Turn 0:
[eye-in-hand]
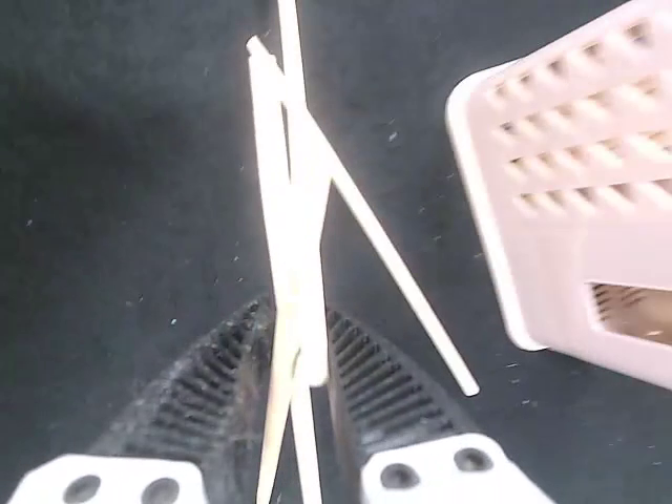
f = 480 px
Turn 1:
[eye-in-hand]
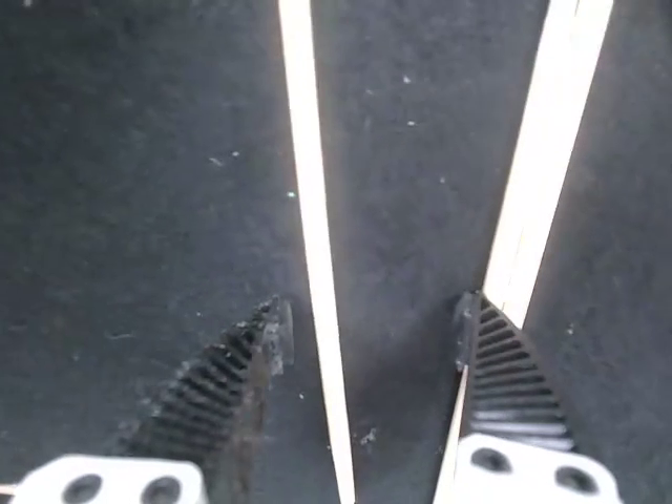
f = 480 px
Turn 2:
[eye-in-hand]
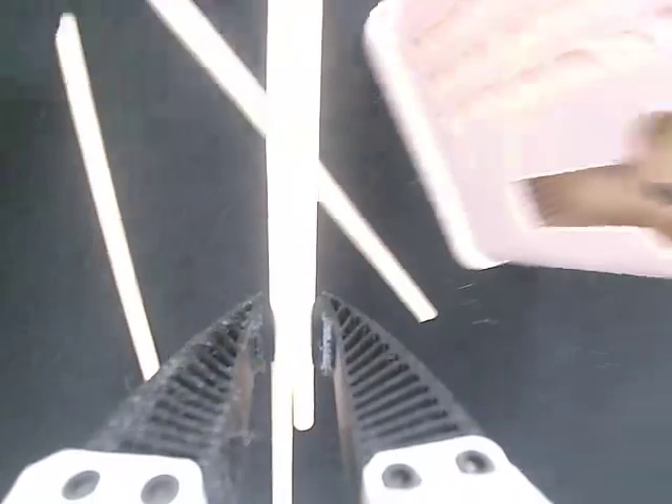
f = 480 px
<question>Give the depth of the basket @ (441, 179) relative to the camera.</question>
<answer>23.5 centimetres</answer>
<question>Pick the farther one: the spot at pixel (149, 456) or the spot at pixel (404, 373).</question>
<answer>the spot at pixel (404, 373)</answer>
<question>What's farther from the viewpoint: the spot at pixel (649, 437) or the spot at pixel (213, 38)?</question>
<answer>the spot at pixel (649, 437)</answer>
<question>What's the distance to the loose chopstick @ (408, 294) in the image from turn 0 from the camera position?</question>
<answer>22.9 centimetres</answer>
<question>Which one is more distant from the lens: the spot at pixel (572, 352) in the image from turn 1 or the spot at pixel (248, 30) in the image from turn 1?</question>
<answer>the spot at pixel (572, 352) in the image from turn 1</answer>
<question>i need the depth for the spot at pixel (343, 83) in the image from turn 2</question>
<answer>23.3 centimetres</answer>
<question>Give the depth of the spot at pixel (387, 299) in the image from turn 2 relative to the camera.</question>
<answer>24.3 centimetres</answer>
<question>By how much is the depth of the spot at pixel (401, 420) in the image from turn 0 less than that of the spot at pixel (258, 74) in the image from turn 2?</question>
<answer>13.0 centimetres</answer>
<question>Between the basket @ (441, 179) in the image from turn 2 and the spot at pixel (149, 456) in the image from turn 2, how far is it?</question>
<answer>19.1 centimetres</answer>
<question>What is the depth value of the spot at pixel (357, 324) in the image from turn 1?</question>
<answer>12.8 centimetres</answer>
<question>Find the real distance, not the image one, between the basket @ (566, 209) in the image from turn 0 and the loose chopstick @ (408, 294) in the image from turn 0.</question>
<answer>7.8 centimetres</answer>
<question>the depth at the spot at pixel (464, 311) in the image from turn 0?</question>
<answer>23.9 centimetres</answer>
